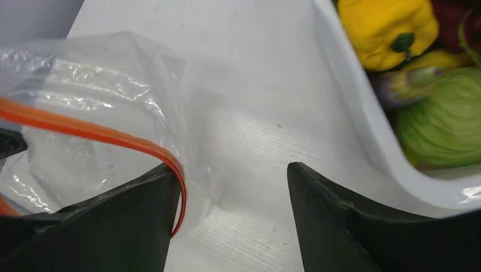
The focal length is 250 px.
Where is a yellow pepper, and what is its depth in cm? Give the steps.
Position in the image: (391, 28)
Edges: (347, 35), (437, 35)
Apparent size = 437 - 347 = 90 px
Real size ≈ 7.6 cm
Distance = focal length × real size / apparent size = 250 × 7.6 / 90 = 21.1 cm
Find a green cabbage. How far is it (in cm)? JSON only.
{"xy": [438, 124], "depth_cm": 21.0}
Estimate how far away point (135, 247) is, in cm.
8.4
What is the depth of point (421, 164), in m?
0.27
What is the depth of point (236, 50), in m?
0.42
